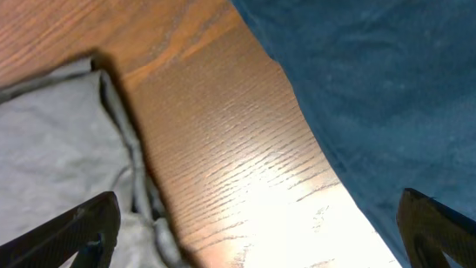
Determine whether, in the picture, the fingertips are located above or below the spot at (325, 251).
above
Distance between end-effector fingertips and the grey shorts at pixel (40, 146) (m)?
0.281
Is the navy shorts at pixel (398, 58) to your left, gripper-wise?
no
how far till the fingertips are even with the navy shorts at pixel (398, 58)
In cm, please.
14.9
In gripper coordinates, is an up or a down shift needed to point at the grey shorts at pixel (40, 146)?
down
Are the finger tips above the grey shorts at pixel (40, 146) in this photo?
no
